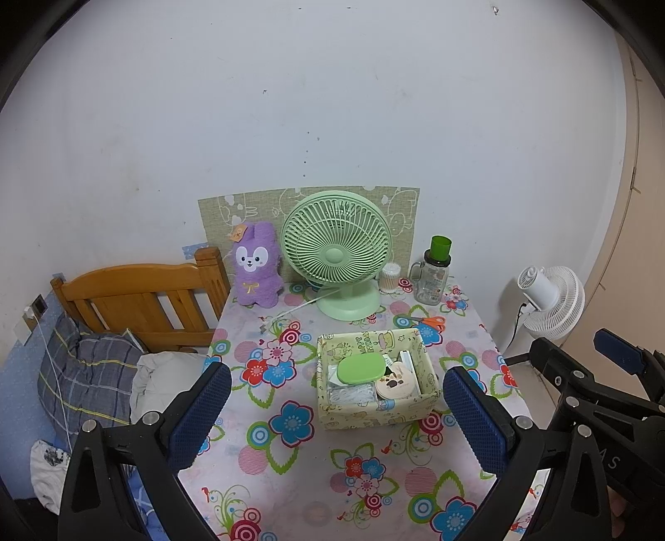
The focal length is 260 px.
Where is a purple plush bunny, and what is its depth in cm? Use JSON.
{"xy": [259, 282], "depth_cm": 63.9}
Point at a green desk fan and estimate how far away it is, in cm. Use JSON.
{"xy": [336, 239], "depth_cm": 45.2}
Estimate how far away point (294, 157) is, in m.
0.553
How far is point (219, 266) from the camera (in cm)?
67.8
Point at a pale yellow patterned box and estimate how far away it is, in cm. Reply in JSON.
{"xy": [333, 348], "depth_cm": 48.7}
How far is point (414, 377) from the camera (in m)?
0.442
